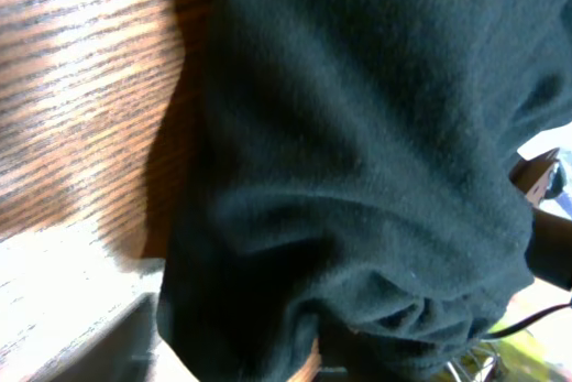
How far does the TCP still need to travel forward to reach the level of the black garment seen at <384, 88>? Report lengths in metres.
The black garment seen at <384, 88> is 0.029 m ahead.

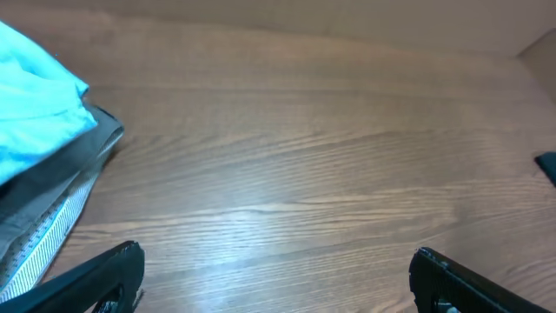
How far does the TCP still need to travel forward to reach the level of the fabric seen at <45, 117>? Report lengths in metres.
The fabric seen at <45, 117> is 0.155 m ahead.

